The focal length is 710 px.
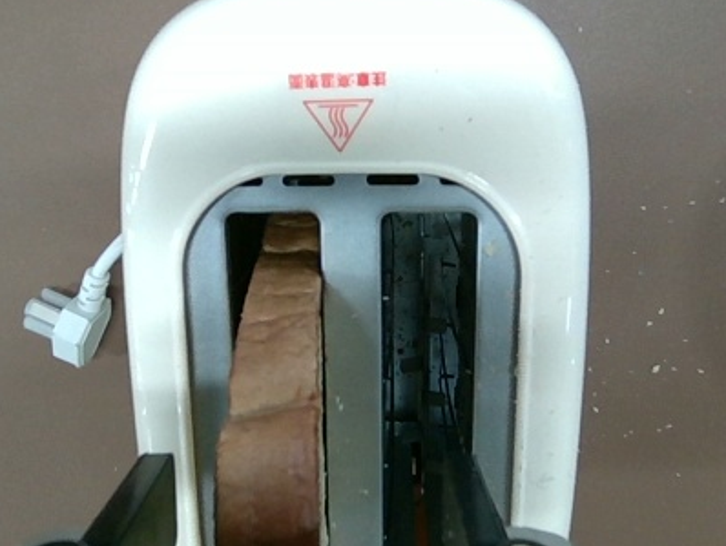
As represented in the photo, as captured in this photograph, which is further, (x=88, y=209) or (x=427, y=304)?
(x=88, y=209)

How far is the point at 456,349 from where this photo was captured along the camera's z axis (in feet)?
0.696

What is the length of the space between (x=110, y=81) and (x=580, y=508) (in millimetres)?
326

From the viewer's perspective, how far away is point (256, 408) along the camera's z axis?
5.62 inches

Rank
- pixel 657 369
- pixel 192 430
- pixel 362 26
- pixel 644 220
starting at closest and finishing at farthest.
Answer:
pixel 362 26
pixel 192 430
pixel 644 220
pixel 657 369

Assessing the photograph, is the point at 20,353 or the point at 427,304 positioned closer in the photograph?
the point at 427,304

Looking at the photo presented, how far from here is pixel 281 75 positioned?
0.170 metres

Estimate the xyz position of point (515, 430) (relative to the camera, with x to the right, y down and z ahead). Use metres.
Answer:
(0.041, 0.042, 0.197)

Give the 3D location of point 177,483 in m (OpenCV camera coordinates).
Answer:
(-0.053, 0.060, 0.205)

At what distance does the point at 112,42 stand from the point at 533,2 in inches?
7.76

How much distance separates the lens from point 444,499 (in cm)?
15.4

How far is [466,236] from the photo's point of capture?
0.633ft

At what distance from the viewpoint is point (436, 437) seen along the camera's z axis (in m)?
0.219

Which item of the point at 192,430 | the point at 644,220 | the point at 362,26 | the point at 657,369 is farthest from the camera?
the point at 657,369

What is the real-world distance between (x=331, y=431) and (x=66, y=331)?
0.619 ft

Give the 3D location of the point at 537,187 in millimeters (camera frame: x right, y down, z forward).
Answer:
(44, -22, 178)

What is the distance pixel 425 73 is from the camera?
0.556 ft

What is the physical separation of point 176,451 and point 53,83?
213 mm

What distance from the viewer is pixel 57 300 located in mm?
348

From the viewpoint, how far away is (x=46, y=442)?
387 millimetres

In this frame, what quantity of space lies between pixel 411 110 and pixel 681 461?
29.1 cm

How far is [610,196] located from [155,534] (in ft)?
0.871

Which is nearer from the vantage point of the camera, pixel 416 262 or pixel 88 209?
pixel 416 262
